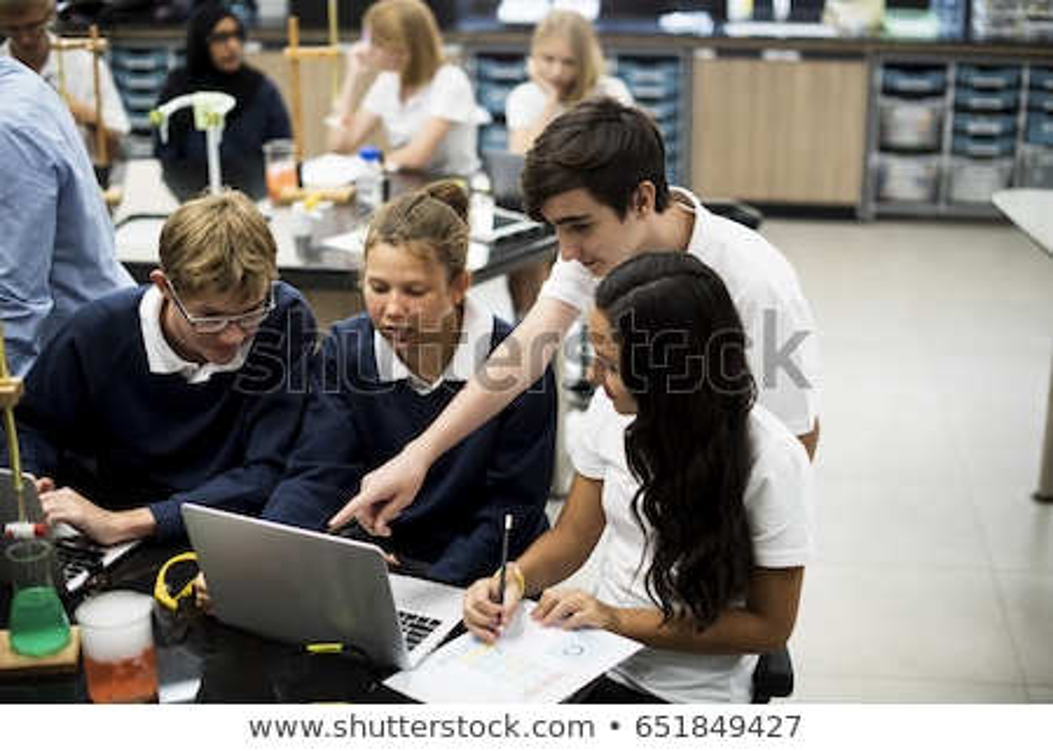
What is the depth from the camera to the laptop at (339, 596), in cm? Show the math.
Edges: (192, 548), (461, 616)
True size parallel to the image plane ≈ 35.2 cm
Size in pixels = √((461 − 192)² + (616 − 548)²) = 277 px
Focal length ≈ 1430 px
Depth = focal length × true size / size in pixels = 1430 × 35.2 / 277 = 181.7 cm
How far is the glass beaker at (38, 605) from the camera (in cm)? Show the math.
Edges: (36, 538), (40, 658)
True size parallel to the image plane ≈ 15.0 cm
Size in pixels = √((40 − 36)² + (658 − 538)²) = 120 px
Depth = focal length × true size / size in pixels = 1430 × 15.0 / 120 = 178.8 cm
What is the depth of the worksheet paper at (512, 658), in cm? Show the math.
Edges: (384, 682), (641, 645)
True size parallel to the image plane ≈ 32.9 cm
Size in pixels = √((641 − 384)² + (682 − 645)²) = 260 px
Depth = focal length × true size / size in pixels = 1430 × 32.9 / 260 = 180.9 cm
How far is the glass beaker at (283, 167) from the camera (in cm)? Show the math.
Edges: (279, 139), (283, 202)
True size parallel to the image plane ≈ 18.7 cm
Size in pixels = √((283 − 279)² + (202 − 139)²) = 63 px
Depth = focal length × true size / size in pixels = 1430 × 18.7 / 63 = 424.5 cm
